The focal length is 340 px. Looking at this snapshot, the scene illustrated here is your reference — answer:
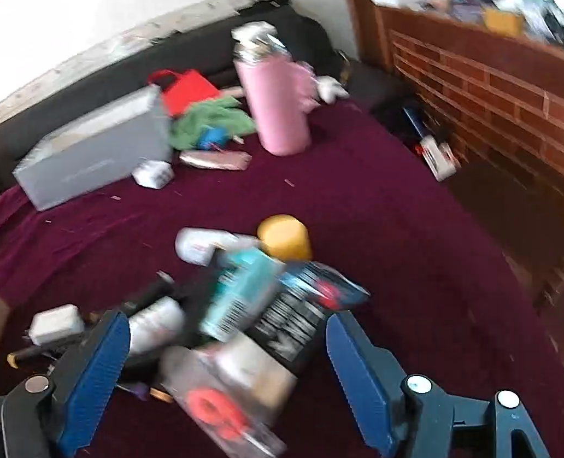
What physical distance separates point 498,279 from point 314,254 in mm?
175

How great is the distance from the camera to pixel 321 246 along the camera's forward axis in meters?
0.33

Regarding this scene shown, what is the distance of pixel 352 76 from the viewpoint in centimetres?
124.4

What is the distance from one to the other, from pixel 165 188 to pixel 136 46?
4.538 ft

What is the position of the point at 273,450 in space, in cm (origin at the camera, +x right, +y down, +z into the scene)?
(0.0, 13.9, 18.0)

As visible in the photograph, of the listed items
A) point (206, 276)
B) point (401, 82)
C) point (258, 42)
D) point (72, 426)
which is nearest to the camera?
point (72, 426)

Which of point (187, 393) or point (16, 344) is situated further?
point (16, 344)

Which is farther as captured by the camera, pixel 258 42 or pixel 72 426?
pixel 258 42

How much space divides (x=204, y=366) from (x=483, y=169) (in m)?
0.87

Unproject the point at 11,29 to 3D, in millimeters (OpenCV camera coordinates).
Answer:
(-1360, -1082, 1096)

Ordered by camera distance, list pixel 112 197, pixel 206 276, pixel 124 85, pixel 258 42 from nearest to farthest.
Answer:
pixel 206 276
pixel 258 42
pixel 112 197
pixel 124 85

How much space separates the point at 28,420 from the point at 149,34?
1781 millimetres

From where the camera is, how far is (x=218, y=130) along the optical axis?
1.778 feet

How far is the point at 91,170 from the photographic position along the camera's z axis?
497mm

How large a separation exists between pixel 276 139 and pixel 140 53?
1.30 m

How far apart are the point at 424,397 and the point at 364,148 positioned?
0.39m

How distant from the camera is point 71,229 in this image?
0.45m

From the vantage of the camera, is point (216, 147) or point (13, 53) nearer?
point (216, 147)

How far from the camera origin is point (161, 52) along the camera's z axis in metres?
1.33

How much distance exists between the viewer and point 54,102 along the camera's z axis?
1.30 meters

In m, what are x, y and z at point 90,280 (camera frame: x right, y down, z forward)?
(-0.226, 0.063, 0.353)

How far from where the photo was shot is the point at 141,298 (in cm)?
27.9

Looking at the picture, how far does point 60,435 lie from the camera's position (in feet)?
0.17
